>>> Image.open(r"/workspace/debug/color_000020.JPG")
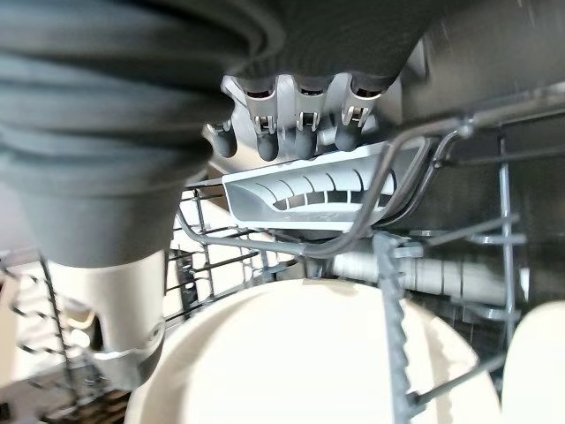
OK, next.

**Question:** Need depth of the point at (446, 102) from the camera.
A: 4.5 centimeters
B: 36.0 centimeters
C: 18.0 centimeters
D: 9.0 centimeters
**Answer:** C

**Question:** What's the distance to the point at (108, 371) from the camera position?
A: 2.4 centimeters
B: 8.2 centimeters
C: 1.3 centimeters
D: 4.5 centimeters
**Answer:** B

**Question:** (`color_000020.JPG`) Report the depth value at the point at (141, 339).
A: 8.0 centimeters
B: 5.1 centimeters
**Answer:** A

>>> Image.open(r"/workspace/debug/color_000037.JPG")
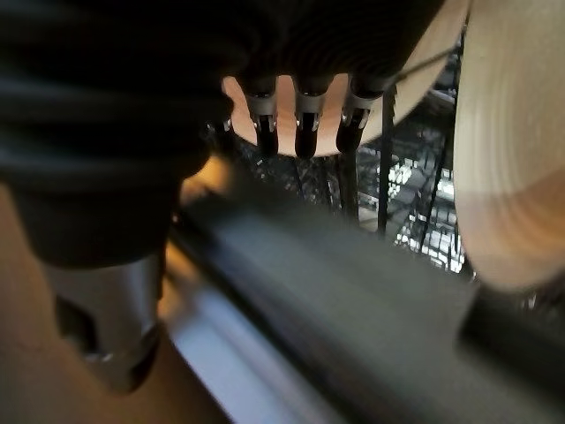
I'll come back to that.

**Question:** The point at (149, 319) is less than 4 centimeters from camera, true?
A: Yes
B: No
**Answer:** B

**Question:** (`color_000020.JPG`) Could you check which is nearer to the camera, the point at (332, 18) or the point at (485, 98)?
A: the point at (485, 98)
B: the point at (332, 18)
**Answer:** B

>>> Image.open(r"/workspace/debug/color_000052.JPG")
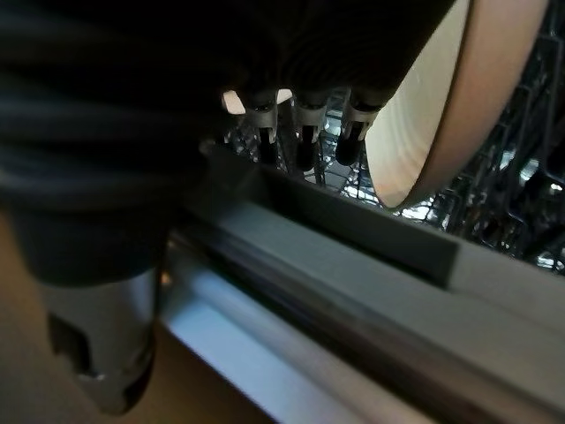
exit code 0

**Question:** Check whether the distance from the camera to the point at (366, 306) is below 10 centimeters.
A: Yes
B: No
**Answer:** A

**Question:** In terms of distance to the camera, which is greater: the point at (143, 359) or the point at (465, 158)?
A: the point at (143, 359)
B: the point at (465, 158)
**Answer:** B

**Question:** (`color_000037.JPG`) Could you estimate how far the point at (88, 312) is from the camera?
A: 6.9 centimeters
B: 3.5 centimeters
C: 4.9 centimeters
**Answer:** A

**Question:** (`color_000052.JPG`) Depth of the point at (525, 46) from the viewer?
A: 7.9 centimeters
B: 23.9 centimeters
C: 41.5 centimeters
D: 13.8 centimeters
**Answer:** A

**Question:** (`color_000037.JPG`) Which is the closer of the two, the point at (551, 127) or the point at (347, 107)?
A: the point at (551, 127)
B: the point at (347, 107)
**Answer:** B

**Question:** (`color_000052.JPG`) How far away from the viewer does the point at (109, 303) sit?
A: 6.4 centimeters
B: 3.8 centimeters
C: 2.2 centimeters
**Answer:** A

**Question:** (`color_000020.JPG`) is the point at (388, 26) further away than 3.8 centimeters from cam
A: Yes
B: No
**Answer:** A

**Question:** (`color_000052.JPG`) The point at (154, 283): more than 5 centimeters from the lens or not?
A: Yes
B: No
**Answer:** A

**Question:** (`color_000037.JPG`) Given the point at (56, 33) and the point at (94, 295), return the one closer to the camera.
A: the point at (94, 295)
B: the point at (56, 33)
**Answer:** B

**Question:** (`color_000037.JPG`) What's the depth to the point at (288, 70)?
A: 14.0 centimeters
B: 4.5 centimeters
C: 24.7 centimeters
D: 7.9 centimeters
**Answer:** D

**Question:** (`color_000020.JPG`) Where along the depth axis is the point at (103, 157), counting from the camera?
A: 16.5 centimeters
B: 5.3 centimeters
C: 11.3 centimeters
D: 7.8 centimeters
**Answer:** B

